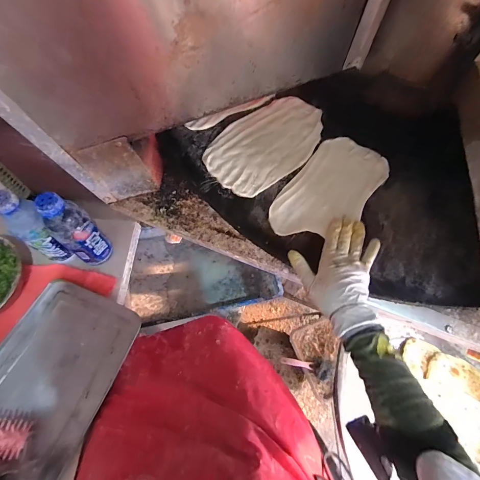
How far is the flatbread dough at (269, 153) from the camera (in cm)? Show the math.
Opposite edges: (215, 179), (319, 109)
Real size ≈ 24.4 cm
Size in the image = √((319 - 215)² + (179 - 109)²) = 125 px
Focal length ≈ 290 px
Depth = focal length × real size / size in the image = 290 × 24.4 / 125 = 56.6 cm
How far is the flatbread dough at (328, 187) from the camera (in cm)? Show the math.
Opposite edges: (358, 145), (281, 236)
Real size ≈ 22.0 cm
Size in the image = √((358 - 281)² + (236 - 145)²) = 119 px
Depth = focal length × real size / size in the image = 290 × 22.0 / 119 = 53.6 cm
